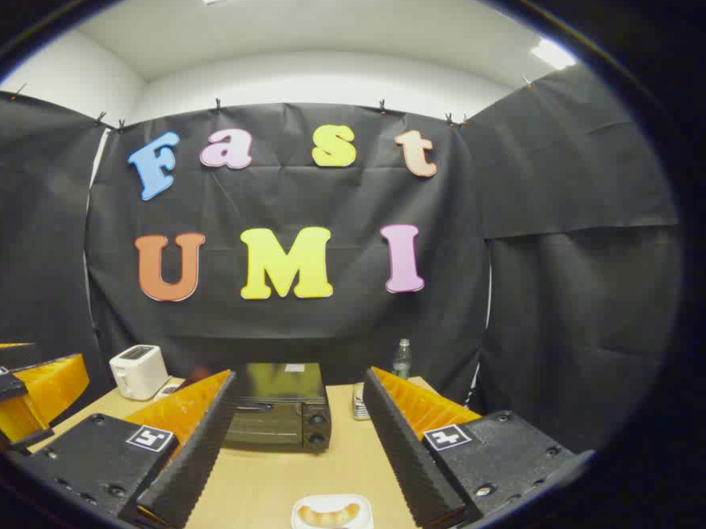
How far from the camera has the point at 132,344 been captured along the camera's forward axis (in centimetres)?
67.2

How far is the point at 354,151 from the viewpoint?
1.093 metres

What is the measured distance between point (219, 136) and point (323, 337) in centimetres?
111.2

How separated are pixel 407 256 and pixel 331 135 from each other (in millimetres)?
726

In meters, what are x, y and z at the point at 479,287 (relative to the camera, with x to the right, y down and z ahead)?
(0.626, 0.117, 1.131)

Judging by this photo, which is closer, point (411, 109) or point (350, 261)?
point (350, 261)

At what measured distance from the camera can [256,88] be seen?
1002 millimetres

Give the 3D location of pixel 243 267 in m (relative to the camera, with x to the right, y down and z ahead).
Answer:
(-0.424, 0.012, 0.935)

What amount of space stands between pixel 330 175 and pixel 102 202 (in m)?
0.978

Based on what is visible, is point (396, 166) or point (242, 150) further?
point (396, 166)

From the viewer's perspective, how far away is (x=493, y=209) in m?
1.089

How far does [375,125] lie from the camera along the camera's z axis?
3.740 ft

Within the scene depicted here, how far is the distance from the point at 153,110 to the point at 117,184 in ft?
1.582

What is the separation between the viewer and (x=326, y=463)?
1.372 feet

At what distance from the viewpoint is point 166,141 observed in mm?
772

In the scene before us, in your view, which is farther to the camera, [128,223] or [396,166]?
[396,166]

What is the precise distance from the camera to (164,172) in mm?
787

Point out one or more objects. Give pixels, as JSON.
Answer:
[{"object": "white rectangular plate", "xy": [334, 502]}]
